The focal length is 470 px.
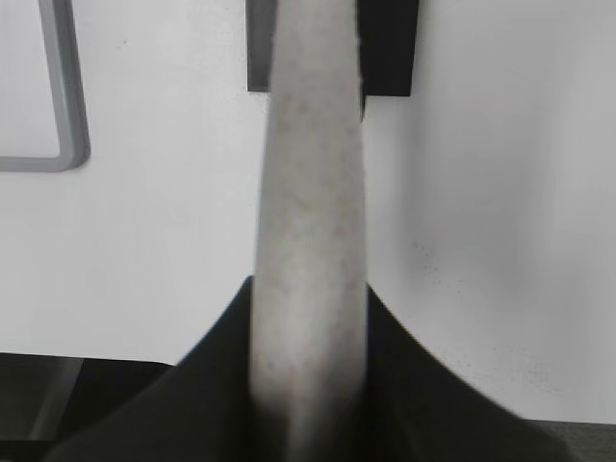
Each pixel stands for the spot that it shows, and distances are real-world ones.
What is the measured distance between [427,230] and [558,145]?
0.249ft

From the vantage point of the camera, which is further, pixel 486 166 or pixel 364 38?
pixel 486 166

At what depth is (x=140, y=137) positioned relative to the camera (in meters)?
0.242

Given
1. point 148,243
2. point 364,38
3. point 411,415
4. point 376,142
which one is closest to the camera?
point 411,415

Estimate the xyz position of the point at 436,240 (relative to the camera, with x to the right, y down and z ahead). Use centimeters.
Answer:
(6.8, 1.5, 25.5)

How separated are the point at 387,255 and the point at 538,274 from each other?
3.27 inches

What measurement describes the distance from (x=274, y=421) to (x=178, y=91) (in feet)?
0.618

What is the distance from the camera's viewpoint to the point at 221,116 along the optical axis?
0.237 metres

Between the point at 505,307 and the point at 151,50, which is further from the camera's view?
the point at 505,307

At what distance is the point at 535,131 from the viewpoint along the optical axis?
0.768 ft

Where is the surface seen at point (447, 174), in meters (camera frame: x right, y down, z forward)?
(0.070, -0.020, 0.243)

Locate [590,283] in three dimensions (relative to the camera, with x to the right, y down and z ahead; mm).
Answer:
(153, 38, 260)

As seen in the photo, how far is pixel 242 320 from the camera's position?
96 millimetres

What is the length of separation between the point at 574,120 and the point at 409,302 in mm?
125

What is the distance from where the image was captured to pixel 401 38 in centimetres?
21.8

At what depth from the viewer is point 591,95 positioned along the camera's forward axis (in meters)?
0.227

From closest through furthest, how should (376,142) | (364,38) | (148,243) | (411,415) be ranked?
(411,415)
(364,38)
(376,142)
(148,243)

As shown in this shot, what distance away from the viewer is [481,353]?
27.8cm

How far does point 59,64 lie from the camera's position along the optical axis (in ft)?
0.743

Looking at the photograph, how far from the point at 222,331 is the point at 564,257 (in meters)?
0.225

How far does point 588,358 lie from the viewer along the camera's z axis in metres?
0.276

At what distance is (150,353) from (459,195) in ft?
0.660
